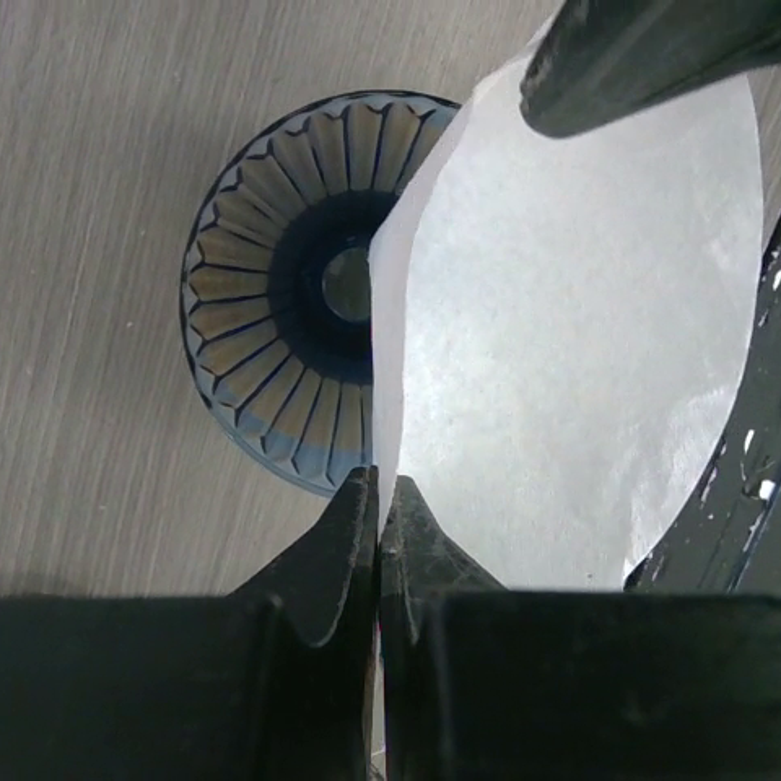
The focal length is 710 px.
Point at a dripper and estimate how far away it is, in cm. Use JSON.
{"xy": [293, 293], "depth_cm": 20.8}
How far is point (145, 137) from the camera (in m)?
0.326
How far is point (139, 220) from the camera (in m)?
0.334
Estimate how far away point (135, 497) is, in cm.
36.3
